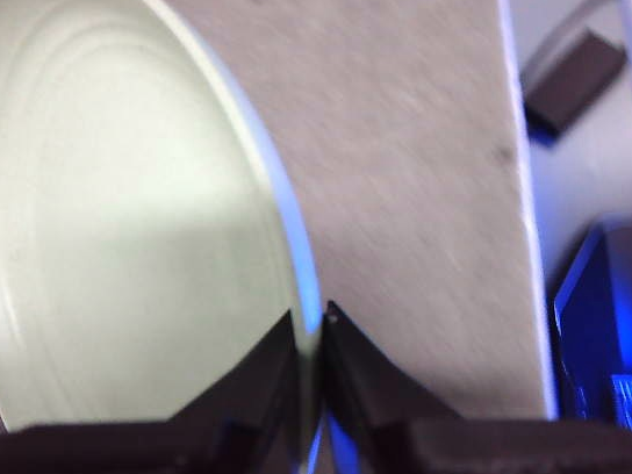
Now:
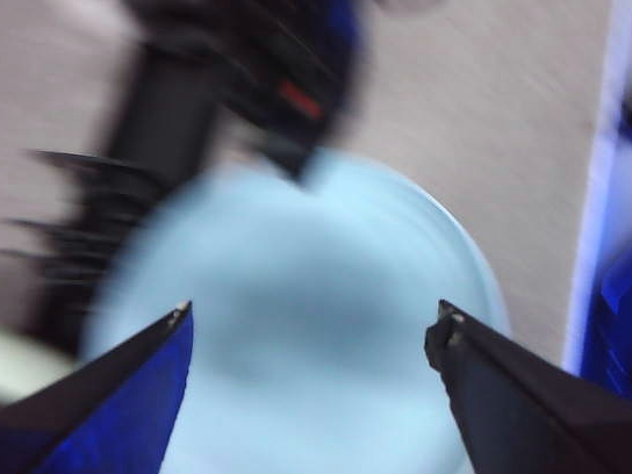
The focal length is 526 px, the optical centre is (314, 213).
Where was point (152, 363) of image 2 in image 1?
on the gripper
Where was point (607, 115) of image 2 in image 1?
[520, 133]
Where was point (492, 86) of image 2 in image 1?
[361, 115]
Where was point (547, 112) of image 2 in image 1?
[442, 140]
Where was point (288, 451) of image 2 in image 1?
out of view
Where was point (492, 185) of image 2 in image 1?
[386, 259]
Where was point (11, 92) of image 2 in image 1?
out of view
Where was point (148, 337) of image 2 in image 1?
on the gripper
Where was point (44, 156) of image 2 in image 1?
out of view
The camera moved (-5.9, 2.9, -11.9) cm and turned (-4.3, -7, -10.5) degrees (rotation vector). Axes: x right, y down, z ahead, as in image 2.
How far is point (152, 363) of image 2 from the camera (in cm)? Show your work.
In image 1: it moves with the camera, so can't triangulate
Depth by eye ≈ 10.3 cm
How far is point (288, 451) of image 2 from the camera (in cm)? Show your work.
In image 1: out of view, so can't triangulate
Depth by eye ≈ 29.6 cm
